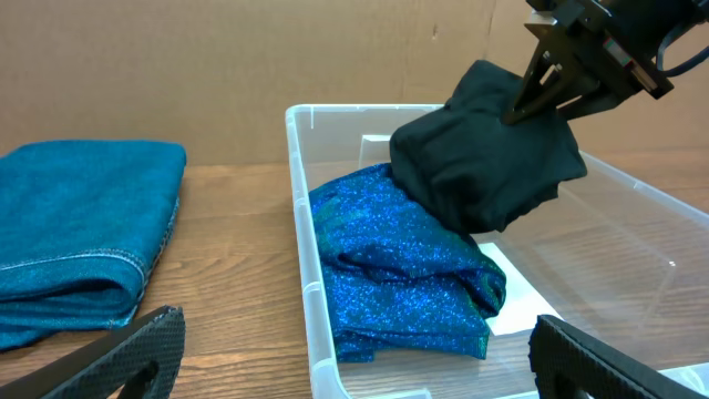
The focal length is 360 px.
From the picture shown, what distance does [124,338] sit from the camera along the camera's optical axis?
0.073 m

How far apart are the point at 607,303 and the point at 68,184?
0.570 metres

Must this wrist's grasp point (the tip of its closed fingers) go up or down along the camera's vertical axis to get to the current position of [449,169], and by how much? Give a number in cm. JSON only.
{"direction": "up", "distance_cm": 6.1}

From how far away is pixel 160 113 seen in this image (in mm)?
535

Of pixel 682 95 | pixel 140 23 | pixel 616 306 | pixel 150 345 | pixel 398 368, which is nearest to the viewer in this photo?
pixel 150 345

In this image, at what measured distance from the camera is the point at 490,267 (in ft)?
0.933

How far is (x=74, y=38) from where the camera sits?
0.468 metres

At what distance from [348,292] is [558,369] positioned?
205mm

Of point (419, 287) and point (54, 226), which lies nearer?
point (419, 287)

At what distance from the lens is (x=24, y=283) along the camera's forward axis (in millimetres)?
262

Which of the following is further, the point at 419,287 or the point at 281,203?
the point at 281,203

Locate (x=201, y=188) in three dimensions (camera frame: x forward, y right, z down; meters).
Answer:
(0.517, -0.224, -0.017)

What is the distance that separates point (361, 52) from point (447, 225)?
35.0 centimetres

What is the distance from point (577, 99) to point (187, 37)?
484mm

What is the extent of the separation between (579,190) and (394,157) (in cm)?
18.0

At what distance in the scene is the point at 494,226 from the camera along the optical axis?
31.1 centimetres

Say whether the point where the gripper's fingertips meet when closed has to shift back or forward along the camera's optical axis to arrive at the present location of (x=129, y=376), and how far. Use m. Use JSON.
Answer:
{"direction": "back", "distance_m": 0.022}

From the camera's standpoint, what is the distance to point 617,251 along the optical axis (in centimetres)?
31.4

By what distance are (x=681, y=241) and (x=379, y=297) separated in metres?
0.230

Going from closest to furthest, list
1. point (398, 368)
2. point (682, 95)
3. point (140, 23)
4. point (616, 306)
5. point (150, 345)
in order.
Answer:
point (150, 345) → point (398, 368) → point (616, 306) → point (140, 23) → point (682, 95)

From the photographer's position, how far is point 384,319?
10.31 inches

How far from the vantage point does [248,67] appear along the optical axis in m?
0.532

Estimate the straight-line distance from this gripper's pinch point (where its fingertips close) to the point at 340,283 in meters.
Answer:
0.193

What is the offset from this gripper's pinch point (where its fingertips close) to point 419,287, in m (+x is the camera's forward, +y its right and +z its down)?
(0.192, 0.051, 0.036)

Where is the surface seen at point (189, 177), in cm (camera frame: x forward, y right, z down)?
(54.3, -25.2, -3.4)

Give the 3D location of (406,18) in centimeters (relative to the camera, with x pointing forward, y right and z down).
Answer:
(54.8, 7.6, -27.9)

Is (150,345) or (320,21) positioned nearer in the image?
(150,345)
